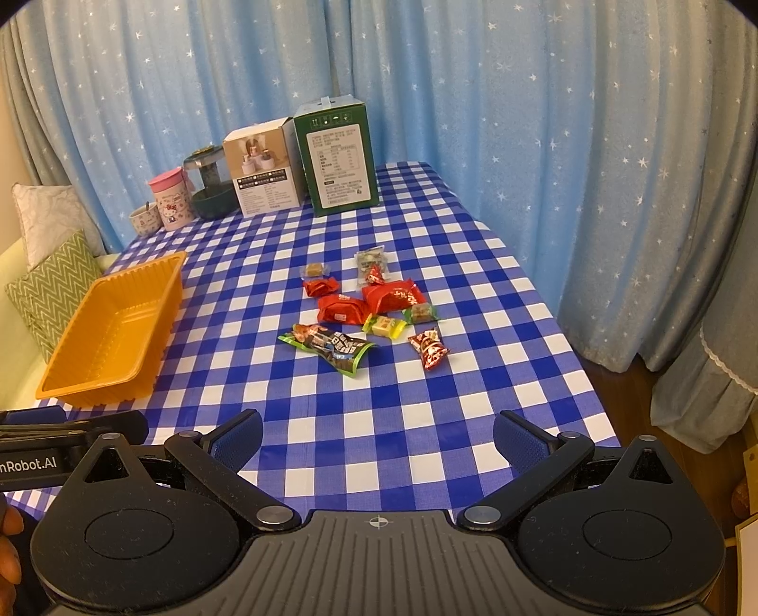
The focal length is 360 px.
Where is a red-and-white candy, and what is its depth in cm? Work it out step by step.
Position in the image: (429, 348)
Edge pixels: (421, 332), (438, 364)
Size in the image = sqrt((438 - 421)**2 + (364 - 332)**2) = 36 px
True size ~ 3.9 cm
Depth = focal length * true size / size in the image = 360 * 3.9 / 36 = 39.0 cm
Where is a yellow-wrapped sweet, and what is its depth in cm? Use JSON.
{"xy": [384, 327], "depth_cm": 40.1}
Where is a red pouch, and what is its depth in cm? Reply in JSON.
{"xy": [342, 308], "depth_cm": 41.9}
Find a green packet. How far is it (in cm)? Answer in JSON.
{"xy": [327, 348], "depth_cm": 38.2}
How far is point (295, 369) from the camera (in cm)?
38.5
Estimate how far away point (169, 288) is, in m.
0.43
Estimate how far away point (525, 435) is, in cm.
10.2
